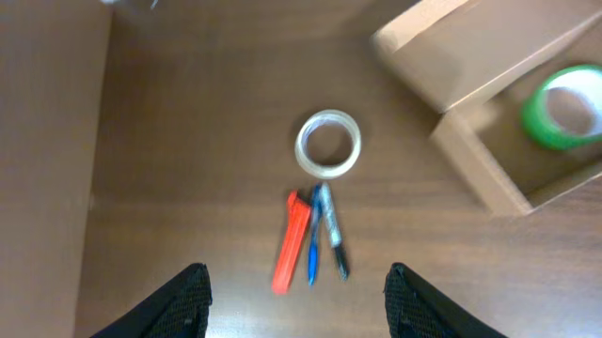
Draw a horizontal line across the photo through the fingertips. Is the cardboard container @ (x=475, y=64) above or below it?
above
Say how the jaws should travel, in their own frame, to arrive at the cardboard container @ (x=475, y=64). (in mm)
right: 202, up: 28, forward: 302
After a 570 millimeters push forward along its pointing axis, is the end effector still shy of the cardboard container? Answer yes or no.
no
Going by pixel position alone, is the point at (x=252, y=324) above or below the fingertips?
below
